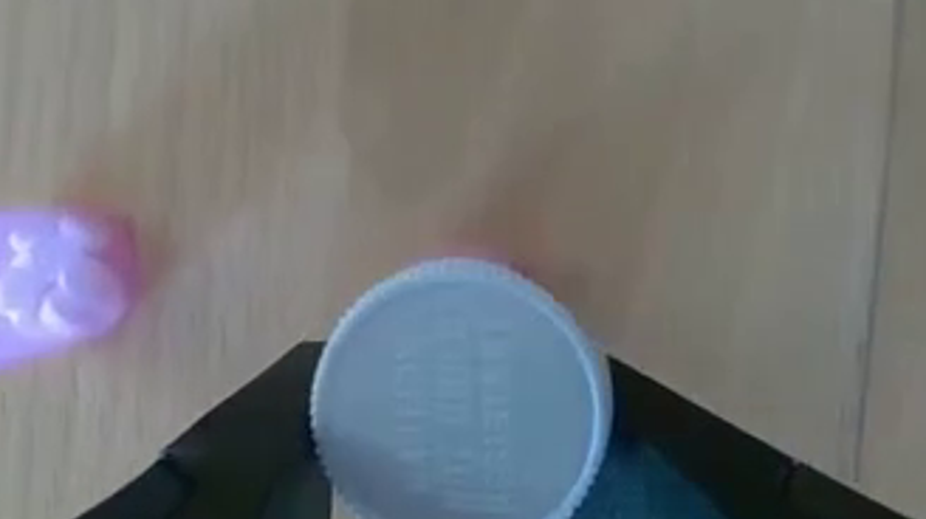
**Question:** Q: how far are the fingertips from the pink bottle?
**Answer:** ~27 mm

